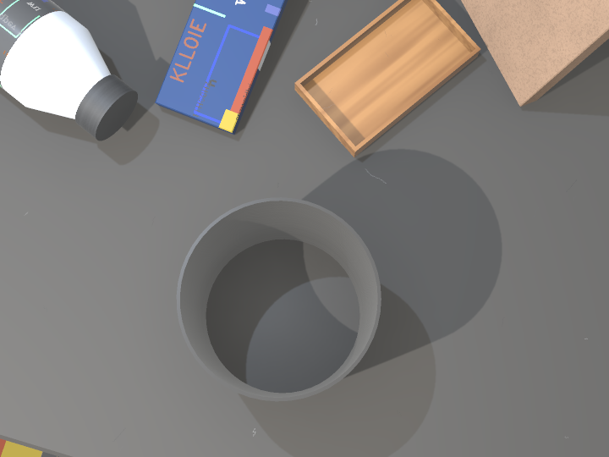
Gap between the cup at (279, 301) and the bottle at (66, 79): 81 millimeters
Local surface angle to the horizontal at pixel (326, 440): 0 deg
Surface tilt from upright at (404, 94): 90 deg
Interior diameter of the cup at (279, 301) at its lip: 82 millimeters
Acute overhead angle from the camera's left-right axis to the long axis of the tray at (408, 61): 40 deg
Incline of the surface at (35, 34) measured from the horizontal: 8 deg
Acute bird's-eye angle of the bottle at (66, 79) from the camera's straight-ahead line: 51 deg
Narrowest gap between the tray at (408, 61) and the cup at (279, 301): 48 millimeters
